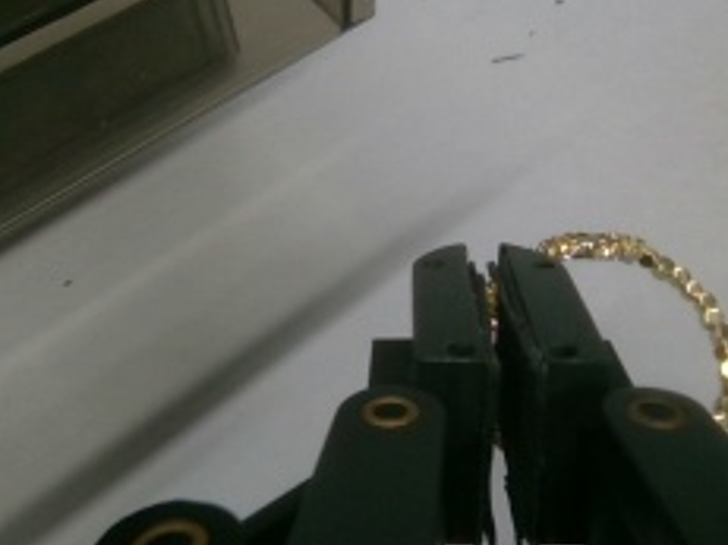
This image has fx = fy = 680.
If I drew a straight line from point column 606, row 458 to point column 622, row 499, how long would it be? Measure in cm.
0.5cm
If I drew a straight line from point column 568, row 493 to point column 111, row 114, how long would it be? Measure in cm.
8.1cm
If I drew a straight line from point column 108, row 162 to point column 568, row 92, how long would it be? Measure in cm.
14.3cm
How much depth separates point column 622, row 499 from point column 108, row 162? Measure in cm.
4.2cm
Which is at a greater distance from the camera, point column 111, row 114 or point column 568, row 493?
point column 111, row 114
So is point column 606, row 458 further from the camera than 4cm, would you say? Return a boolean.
true
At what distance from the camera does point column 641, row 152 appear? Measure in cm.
19.2cm
